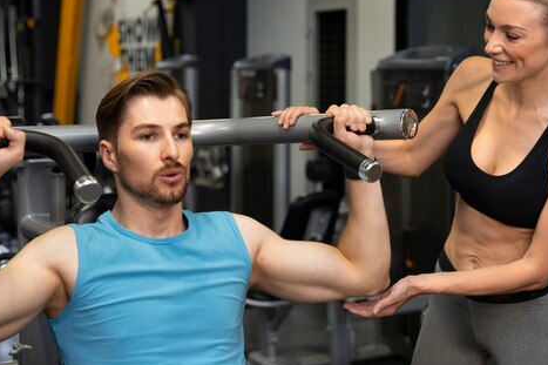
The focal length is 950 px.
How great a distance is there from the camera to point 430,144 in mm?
1971

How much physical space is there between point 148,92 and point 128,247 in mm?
242

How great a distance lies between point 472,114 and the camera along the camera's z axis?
73.4 inches

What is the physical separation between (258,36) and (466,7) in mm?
2914

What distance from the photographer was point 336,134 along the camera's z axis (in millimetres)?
1505

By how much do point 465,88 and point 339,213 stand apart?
248 cm

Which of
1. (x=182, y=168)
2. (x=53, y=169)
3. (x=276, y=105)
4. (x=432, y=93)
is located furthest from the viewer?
(x=276, y=105)

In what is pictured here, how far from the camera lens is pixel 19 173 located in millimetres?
1871

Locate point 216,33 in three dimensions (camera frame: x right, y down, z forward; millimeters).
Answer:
(-430, -1113, 7106)

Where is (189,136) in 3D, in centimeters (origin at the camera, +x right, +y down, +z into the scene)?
(-13, -7, 150)

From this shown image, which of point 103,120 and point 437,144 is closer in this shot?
point 103,120

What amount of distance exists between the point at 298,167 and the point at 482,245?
4.65 m

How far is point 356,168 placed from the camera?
1.29m

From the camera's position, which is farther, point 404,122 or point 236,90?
point 236,90

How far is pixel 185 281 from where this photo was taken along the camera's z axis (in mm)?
1448

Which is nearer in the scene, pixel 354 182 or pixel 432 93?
pixel 354 182

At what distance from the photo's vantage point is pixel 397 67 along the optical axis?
4.20 m

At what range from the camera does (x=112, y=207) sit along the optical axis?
1587 millimetres

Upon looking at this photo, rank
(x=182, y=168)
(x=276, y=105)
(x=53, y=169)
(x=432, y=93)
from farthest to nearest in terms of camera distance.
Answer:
1. (x=276, y=105)
2. (x=432, y=93)
3. (x=53, y=169)
4. (x=182, y=168)

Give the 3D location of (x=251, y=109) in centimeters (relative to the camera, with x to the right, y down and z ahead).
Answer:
(-13, -41, 538)

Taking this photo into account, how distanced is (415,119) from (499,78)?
9.6 inches

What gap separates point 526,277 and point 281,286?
0.45 meters

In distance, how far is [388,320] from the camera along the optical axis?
14.9 ft
